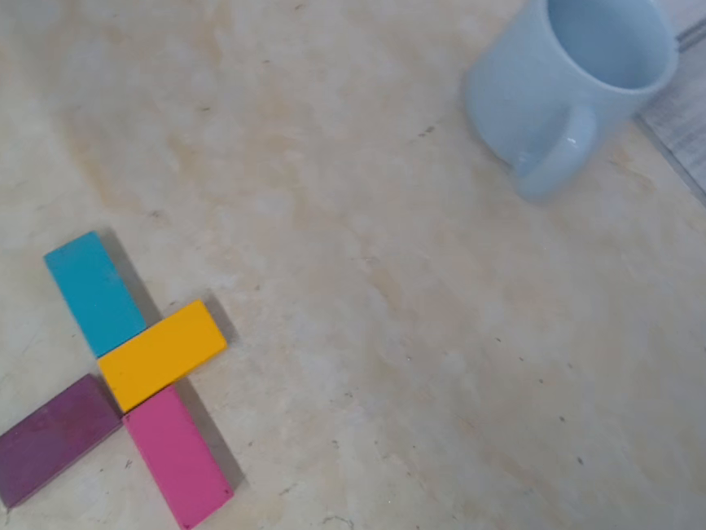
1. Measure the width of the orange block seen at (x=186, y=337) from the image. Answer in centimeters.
Around 2.8cm, I'd say.
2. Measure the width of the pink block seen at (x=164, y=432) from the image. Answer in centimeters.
Around 2.8cm, I'd say.
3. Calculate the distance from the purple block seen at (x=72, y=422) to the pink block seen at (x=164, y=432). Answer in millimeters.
About 43mm, straight-line.
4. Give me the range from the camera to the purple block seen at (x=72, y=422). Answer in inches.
Approximately 10.3in.
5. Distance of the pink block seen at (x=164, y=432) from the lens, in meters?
It's about 0.266m away.
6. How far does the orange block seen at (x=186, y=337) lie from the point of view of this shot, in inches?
Maybe 11.1in.
